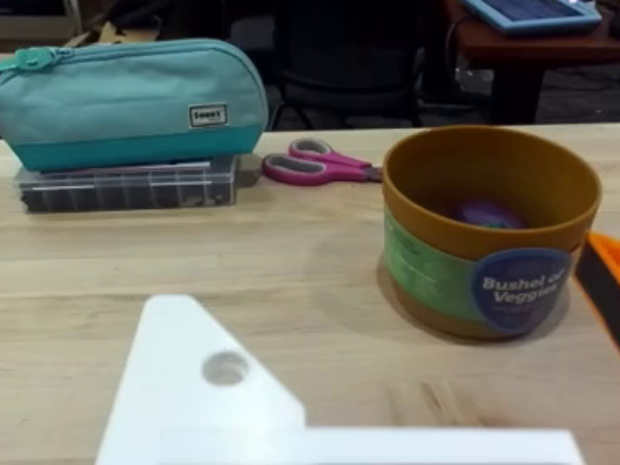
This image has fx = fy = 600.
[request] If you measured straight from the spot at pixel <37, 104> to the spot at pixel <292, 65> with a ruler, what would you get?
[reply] 58.6 inches
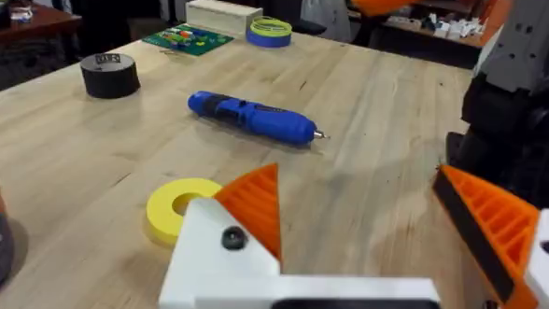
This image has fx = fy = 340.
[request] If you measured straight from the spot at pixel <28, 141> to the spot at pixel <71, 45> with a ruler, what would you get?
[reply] 95.7 inches
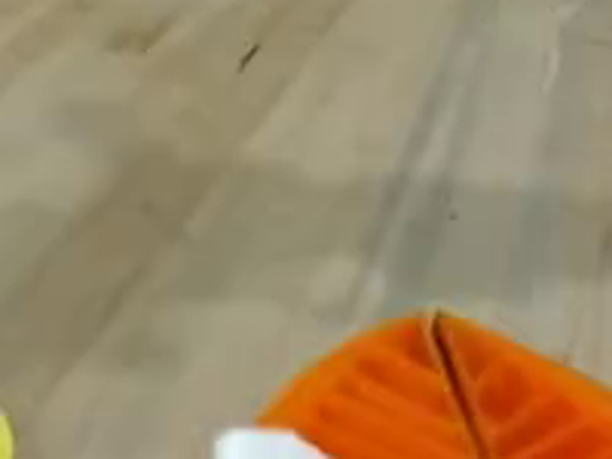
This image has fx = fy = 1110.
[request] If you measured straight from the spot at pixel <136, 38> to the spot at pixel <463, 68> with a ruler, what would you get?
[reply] 8.2 inches
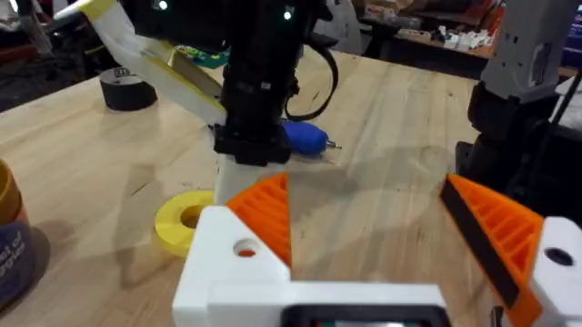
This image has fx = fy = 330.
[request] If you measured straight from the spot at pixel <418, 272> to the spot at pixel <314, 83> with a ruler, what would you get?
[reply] 19.8 inches
